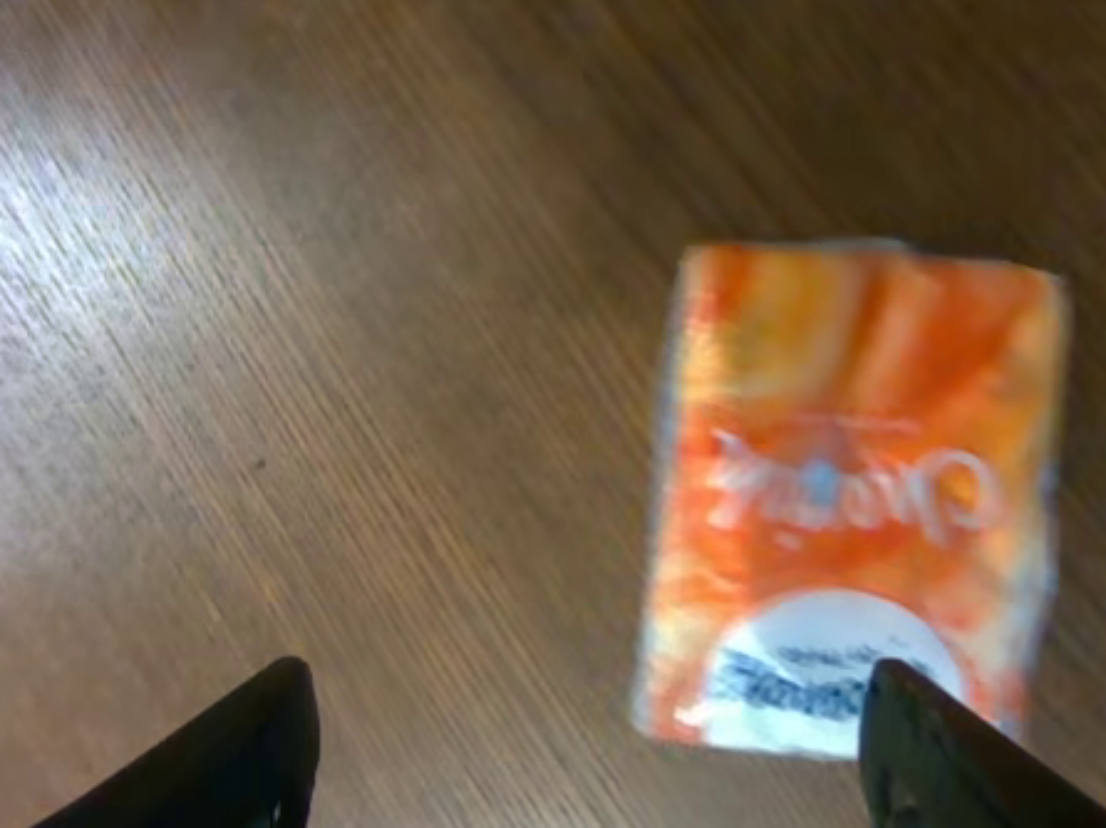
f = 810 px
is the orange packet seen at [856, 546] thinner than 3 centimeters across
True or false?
false

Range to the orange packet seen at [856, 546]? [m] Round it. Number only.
0.12

